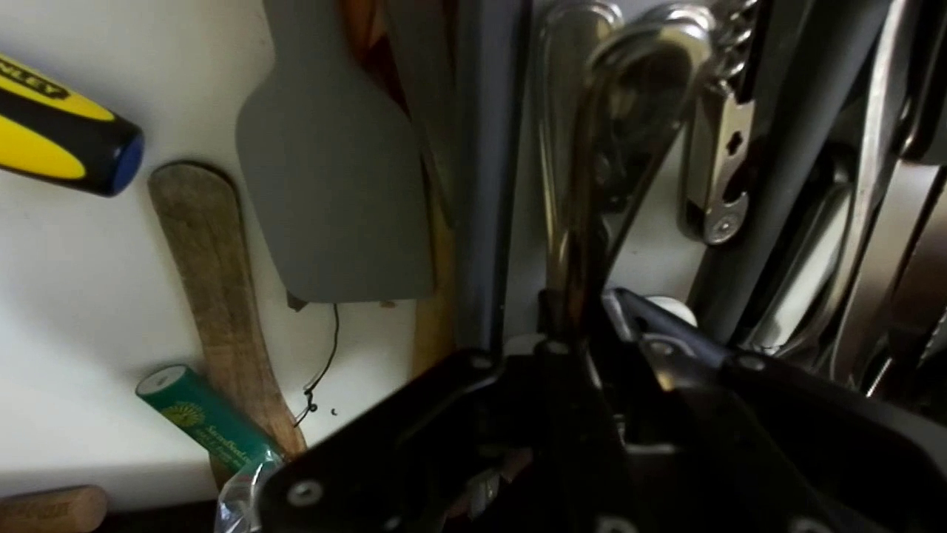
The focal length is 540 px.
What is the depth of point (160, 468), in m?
0.278
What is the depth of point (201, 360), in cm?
23.3
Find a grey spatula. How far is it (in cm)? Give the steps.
Location: (336, 192)
Edges: (240, 162), (417, 140)
Span in pixels = √((417 − 240)² + (162 − 140)²) = 178 px
Actual span ≈ 5.4 cm
Depth = focal length × actual span / span in pixels = 540 × 5.4 / 178 = 16.4 cm
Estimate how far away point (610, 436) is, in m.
0.090
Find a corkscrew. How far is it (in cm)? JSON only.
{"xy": [722, 177], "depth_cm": 17.7}
